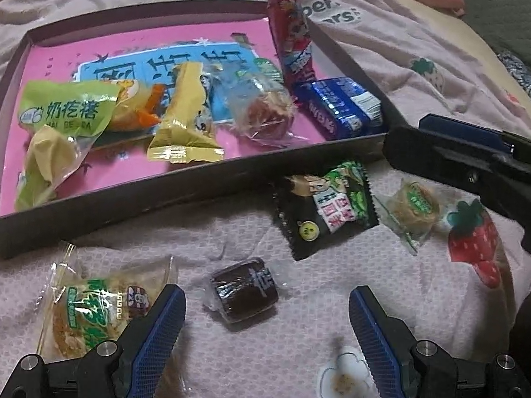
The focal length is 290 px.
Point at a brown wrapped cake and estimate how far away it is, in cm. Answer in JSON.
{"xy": [243, 292], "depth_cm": 13.1}
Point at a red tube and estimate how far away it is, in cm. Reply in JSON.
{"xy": [287, 31], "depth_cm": 19.2}
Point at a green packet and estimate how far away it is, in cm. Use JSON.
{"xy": [64, 112], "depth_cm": 13.4}
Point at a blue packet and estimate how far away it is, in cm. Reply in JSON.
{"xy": [339, 108], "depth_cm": 19.7}
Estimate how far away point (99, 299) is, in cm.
10.3
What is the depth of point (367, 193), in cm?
18.5
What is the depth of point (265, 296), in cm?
13.4
